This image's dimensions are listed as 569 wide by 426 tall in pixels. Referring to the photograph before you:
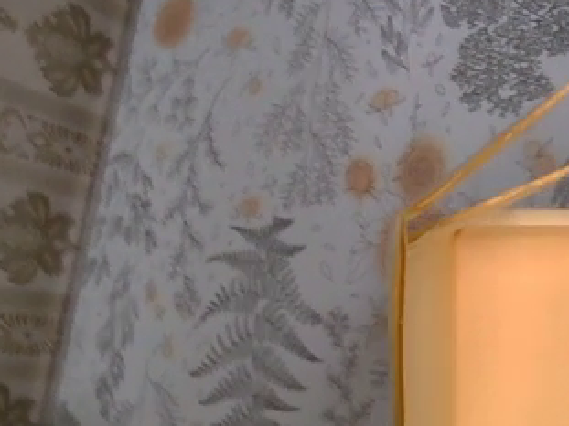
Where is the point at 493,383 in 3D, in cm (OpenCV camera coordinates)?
(7.5, 6.1, 24.6)

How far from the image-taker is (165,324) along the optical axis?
0.477 metres

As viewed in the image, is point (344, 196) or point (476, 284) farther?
point (344, 196)

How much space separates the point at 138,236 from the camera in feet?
1.680

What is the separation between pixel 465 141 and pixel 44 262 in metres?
0.343

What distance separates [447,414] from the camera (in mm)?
246

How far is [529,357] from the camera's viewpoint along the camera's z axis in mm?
243

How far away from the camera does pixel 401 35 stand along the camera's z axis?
407 mm

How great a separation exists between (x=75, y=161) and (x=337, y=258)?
0.862 ft

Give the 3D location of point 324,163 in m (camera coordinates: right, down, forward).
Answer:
(0.024, -0.028, 0.422)

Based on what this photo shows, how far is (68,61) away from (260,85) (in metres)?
0.175

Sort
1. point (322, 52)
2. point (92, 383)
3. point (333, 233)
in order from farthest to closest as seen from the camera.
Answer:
point (92, 383) → point (322, 52) → point (333, 233)

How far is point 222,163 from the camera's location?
476 mm

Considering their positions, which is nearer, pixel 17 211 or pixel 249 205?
pixel 249 205

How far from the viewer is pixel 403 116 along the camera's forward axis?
1.295 feet

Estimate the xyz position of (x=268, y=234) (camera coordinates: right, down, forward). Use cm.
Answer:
(-0.9, 1.4, 43.8)

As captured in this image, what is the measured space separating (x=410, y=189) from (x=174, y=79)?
0.708 ft

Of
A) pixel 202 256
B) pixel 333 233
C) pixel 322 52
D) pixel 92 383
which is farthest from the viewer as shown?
pixel 92 383

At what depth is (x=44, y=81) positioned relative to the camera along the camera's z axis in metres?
0.553

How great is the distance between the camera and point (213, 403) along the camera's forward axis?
43.7 centimetres

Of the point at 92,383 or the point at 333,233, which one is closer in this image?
the point at 333,233

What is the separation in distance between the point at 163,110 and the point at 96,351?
176mm

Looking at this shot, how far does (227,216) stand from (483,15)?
197mm
